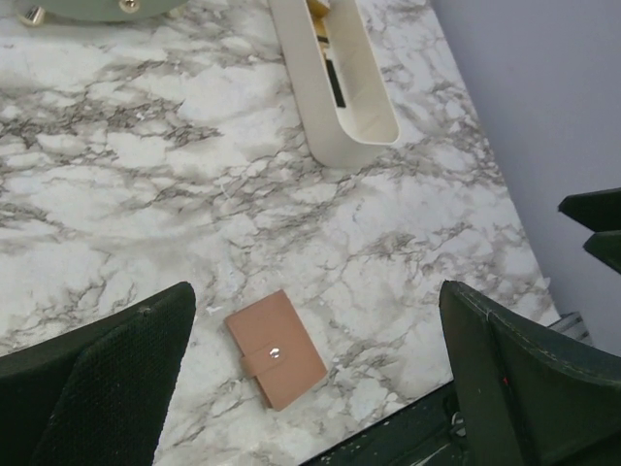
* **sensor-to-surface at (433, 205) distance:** 66.5 cm
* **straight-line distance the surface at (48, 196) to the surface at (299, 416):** 32.4 cm
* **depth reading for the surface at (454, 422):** 53.6 cm
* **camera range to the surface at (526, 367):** 8.2 cm
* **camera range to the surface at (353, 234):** 56.2 cm
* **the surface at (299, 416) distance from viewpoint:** 44.3 cm
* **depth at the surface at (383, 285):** 55.9 cm
